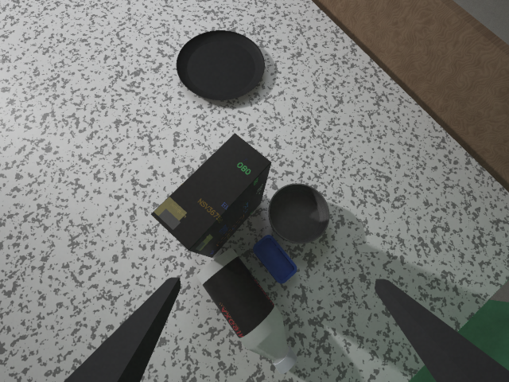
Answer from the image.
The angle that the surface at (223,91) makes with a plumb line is 88°.
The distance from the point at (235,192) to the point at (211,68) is 0.36 metres.
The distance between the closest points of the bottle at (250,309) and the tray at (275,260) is 0.03 metres.
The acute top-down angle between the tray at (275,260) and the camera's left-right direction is 51°.
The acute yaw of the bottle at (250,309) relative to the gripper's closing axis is 51°.
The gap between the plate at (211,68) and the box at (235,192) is 0.17 metres.
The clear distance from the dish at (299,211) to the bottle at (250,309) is 0.07 metres.
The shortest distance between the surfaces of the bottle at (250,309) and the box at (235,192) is 0.01 metres.
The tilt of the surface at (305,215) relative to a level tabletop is 0°.
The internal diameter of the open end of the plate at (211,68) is 0.17 metres.
